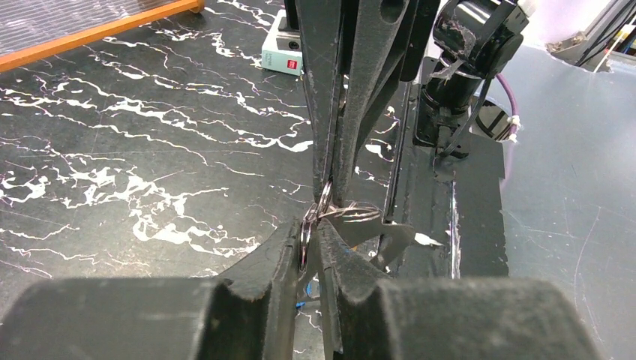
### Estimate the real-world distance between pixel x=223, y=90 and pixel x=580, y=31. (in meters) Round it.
A string stretched from pixel x=223, y=90 to pixel x=580, y=31 would measure 0.64 meters.

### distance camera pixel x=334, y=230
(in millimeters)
From where the picture was taken, pixel x=334, y=230 is about 121 millimeters away.

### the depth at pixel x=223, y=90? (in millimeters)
The depth of pixel x=223, y=90 is 410 millimeters.

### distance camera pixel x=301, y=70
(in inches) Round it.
In camera coordinates, pixel x=301, y=70 has a depth of 17 inches.

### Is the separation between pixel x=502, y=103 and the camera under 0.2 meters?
No.

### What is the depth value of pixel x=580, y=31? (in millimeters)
The estimated depth of pixel x=580, y=31 from the camera is 583 millimeters.

